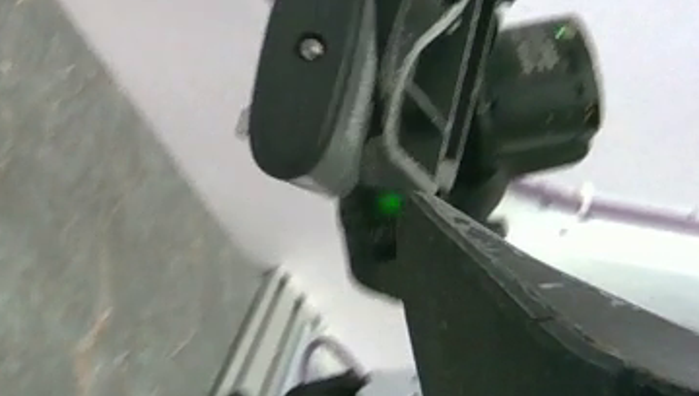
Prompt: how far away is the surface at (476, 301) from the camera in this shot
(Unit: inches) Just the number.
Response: 4.4

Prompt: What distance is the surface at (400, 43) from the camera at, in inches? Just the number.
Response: 10.3

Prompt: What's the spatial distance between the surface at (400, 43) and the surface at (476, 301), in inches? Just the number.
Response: 6.4

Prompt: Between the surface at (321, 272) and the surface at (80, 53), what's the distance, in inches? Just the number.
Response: 13.8

